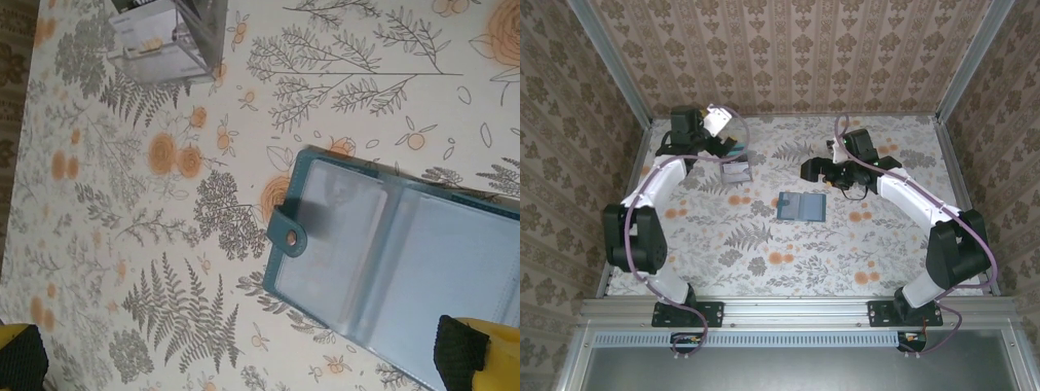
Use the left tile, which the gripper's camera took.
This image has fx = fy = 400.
| the card holder at [417, 281] left/right from fingers | 9.9cm to the right. |
| fingers to the card holder at [417, 281] forward along the approach axis | 10.5cm. |
